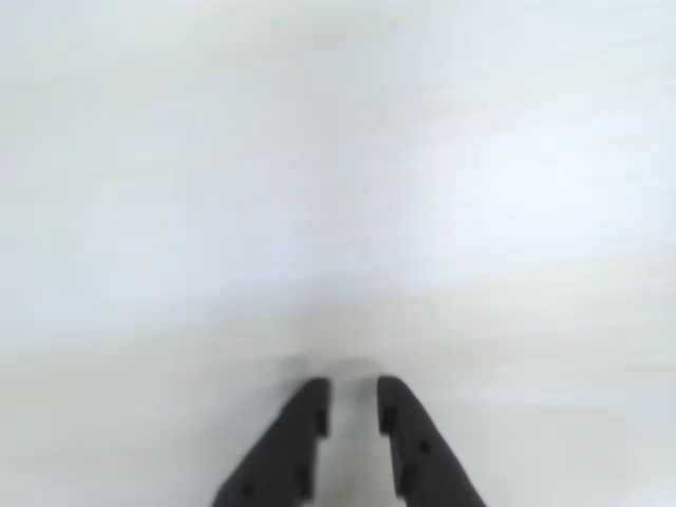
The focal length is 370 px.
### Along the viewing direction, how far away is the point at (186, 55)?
Somewhere near 13.1 cm.

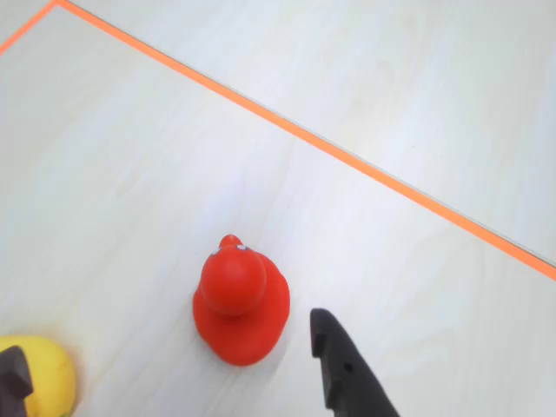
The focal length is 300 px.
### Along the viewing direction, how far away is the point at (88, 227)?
Somewhere near 21.6 cm.

